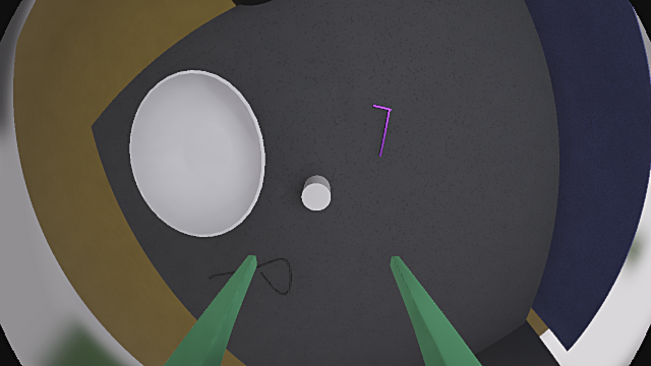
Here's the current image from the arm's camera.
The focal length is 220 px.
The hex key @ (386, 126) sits 23.3 centimeters from the camera.
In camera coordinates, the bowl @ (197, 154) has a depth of 23.8 centimeters.
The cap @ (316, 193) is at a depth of 22.5 centimeters.
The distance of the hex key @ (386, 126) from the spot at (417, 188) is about 8.8 centimeters.
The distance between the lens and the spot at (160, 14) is 75.6 centimeters.
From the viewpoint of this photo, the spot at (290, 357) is 36.5 centimeters away.
